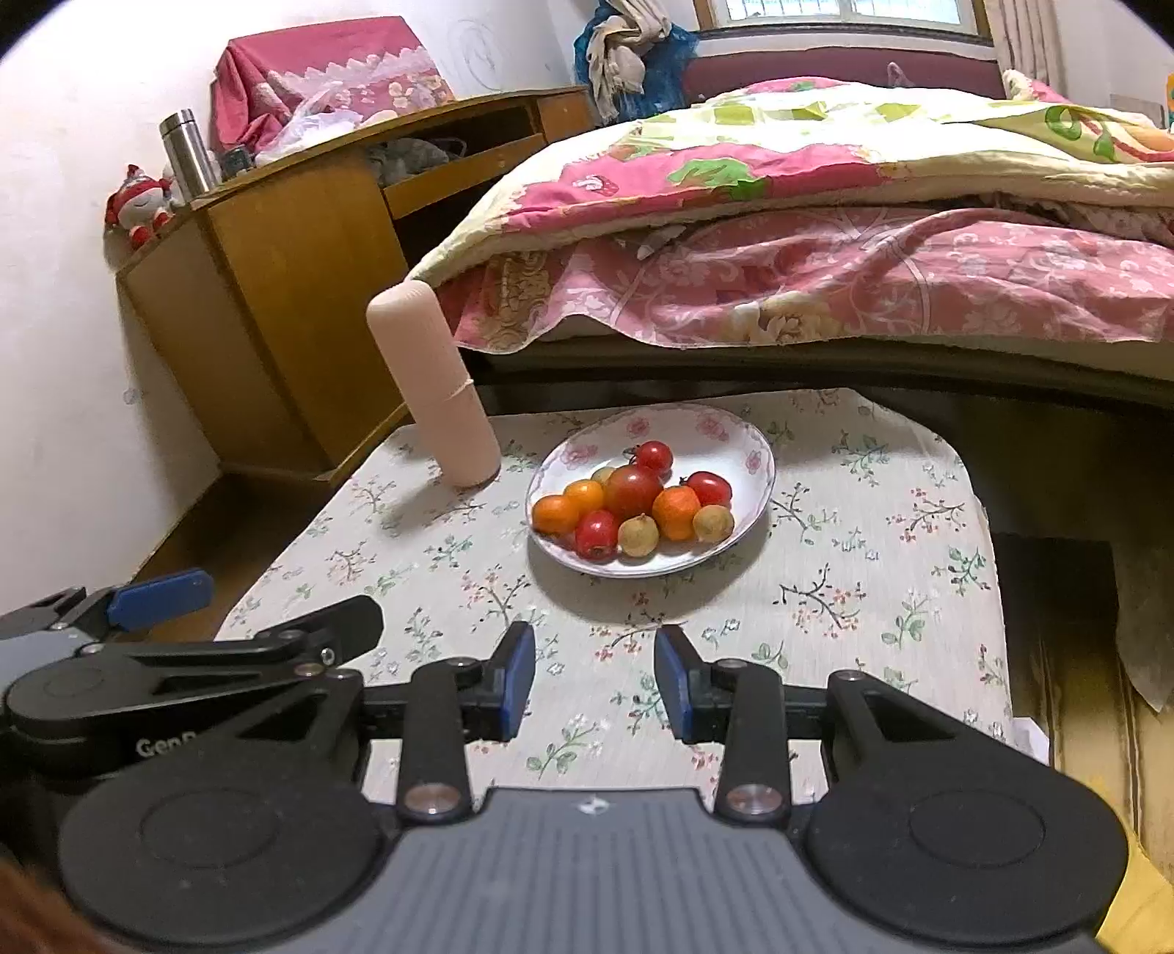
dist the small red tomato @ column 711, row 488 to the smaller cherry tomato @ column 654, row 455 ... 6.2 cm.
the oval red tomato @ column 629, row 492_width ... 3.4 cm.
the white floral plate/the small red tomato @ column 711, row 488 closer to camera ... The small red tomato.
